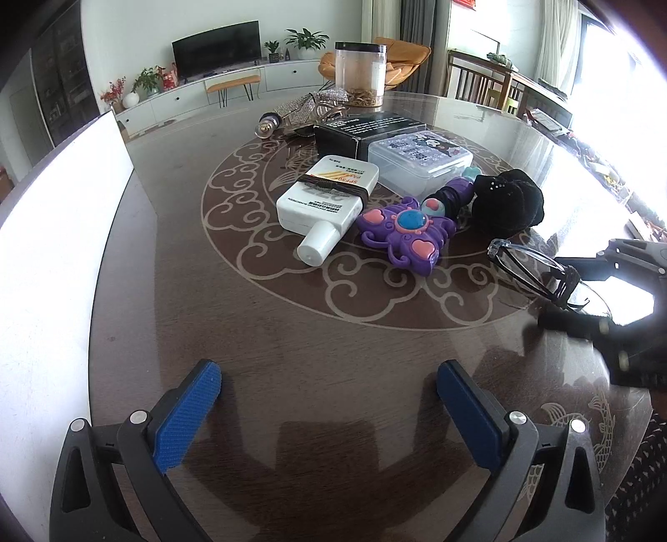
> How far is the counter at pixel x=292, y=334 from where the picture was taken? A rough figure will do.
13 centimeters.
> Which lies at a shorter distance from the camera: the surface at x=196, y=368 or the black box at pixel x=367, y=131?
The surface at x=196, y=368.
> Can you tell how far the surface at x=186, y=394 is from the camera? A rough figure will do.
8 centimeters.
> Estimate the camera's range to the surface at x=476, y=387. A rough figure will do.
8 centimeters.
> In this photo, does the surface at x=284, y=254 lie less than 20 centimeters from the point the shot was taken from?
Yes.
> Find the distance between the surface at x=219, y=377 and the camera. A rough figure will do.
11 centimeters.
